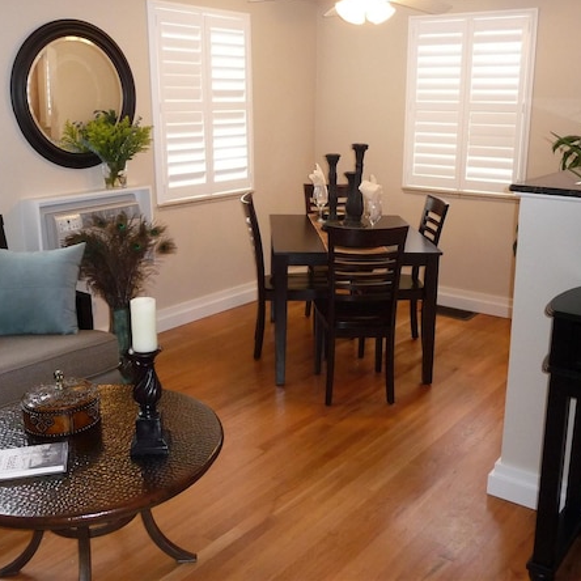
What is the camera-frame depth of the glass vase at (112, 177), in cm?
412.9
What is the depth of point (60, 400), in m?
2.17
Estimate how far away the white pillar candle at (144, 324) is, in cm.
188.6
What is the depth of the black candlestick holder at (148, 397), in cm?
203.5
